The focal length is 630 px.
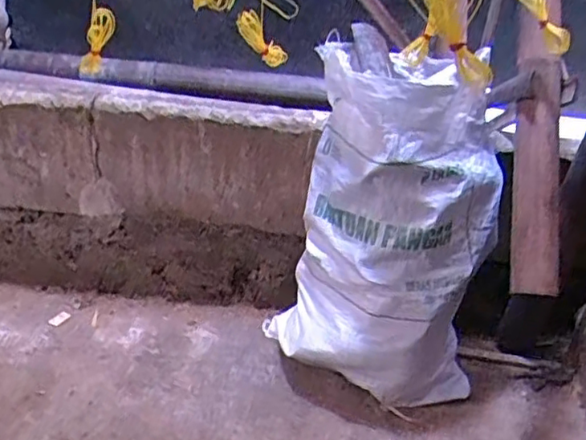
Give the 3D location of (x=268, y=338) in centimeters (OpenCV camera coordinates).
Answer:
(-3.9, 19.0, 100.5)

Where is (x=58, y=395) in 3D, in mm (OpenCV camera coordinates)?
(-329, 246, 876)

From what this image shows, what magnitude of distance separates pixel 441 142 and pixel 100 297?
2.042 ft

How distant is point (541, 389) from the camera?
970 mm

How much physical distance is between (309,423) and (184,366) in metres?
0.205

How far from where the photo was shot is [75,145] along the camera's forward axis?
953 millimetres

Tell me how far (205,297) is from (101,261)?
183 millimetres

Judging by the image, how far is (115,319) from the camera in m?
1.022

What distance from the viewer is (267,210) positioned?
1004 mm

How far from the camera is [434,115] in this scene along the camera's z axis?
0.757 m

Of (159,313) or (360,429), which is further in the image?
(159,313)

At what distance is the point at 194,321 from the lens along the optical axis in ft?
3.367

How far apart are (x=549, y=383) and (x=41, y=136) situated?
870 mm

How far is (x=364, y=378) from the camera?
2.860 feet

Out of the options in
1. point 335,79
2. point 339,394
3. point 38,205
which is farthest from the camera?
point 38,205

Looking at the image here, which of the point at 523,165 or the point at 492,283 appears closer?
the point at 523,165

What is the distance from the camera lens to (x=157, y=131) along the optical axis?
93.2 centimetres

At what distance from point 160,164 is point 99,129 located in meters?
0.103

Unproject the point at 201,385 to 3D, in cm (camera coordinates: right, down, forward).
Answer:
(-13.3, 23.8, 90.4)

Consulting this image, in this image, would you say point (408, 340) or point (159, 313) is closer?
point (408, 340)

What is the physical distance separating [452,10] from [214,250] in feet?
1.892

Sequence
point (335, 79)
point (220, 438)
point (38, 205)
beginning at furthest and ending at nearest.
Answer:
point (38, 205)
point (220, 438)
point (335, 79)

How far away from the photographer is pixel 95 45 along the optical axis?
68.7 cm
